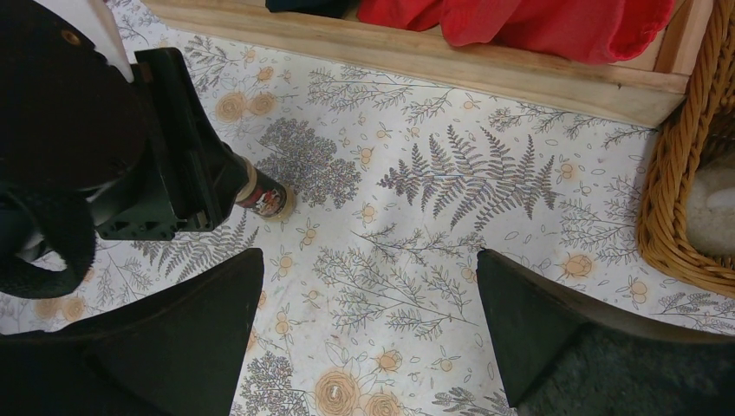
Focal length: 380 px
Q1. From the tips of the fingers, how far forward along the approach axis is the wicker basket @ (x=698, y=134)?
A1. ~117 millimetres

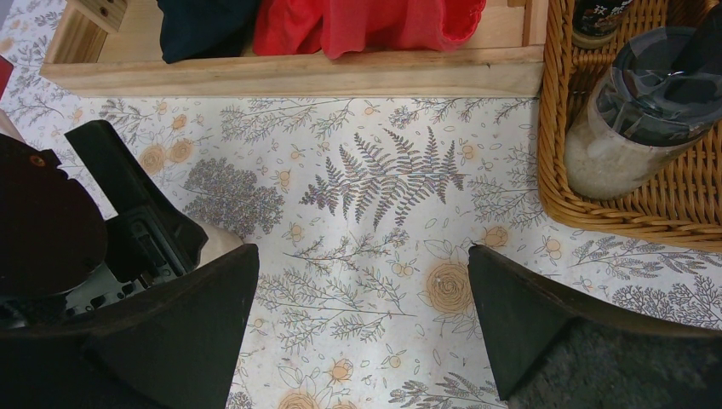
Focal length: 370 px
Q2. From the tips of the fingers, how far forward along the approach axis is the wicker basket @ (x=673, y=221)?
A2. ~57 millimetres

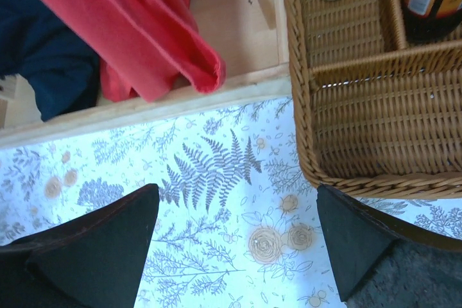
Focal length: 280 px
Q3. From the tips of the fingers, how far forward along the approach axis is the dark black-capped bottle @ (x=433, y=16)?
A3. ~184 millimetres

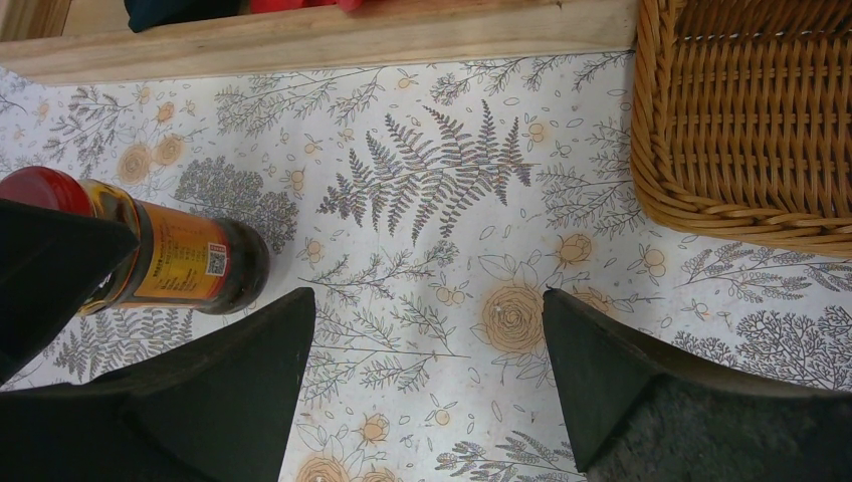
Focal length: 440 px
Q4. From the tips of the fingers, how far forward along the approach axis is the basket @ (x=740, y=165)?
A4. ~105 millimetres

